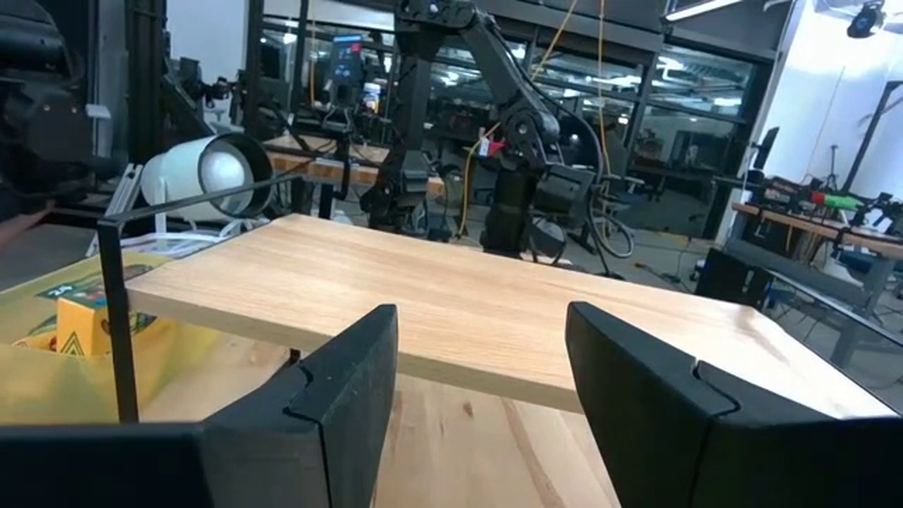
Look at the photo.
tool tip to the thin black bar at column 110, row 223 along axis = 0.12 metres.
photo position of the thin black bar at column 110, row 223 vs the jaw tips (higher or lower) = Higher.
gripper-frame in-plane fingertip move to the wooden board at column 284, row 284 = 0.11 metres to the left / 0.06 metres down.
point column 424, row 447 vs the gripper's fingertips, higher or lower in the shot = Lower.
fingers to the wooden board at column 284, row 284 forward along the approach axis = 0.15 metres.
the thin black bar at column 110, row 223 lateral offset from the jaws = 0.17 metres to the left.
